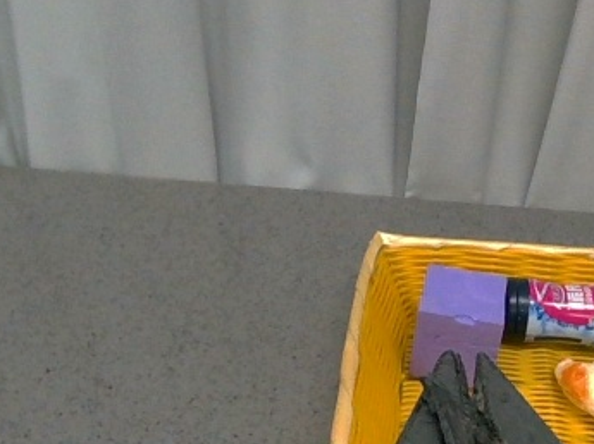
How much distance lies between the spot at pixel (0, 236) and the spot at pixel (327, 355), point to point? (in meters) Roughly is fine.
roughly 0.34 meters
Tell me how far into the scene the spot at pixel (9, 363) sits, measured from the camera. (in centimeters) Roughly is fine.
Depth: 52 centimeters.
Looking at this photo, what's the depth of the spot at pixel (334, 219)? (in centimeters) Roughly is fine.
I'd estimate 68 centimeters.
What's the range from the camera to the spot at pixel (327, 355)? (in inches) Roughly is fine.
Its depth is about 20 inches.
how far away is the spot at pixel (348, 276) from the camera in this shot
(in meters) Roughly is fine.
That's 0.59 meters.
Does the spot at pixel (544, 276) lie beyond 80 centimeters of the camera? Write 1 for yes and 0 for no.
0
